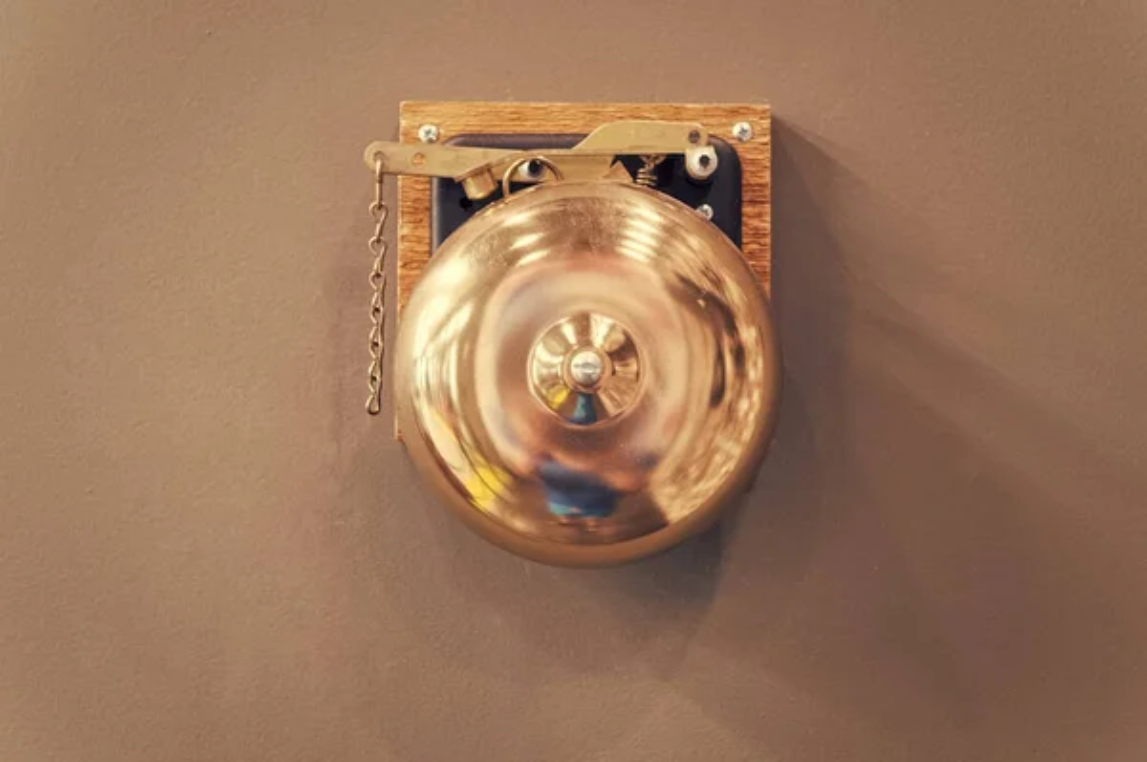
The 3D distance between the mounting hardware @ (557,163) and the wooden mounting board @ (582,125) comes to 0.04 m.
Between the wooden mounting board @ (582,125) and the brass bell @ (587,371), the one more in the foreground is the brass bell.
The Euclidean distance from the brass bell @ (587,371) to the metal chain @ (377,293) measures 0.13 m.
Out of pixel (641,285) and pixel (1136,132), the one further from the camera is pixel (1136,132).
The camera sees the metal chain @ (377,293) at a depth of 0.66 m.
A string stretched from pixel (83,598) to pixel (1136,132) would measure 0.52 m.
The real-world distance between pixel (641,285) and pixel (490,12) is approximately 0.18 m.
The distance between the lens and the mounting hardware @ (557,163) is 0.64 m.
